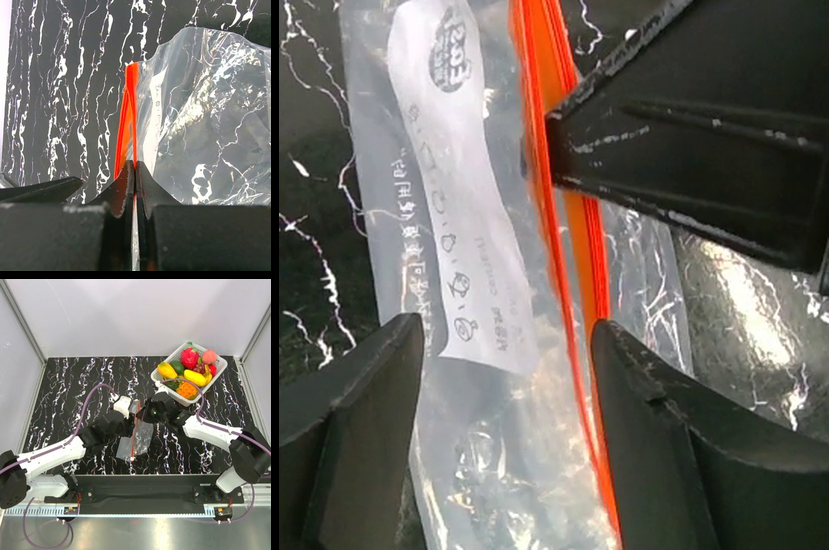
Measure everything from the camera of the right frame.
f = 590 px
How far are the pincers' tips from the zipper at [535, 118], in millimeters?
Approximately 55 millimeters
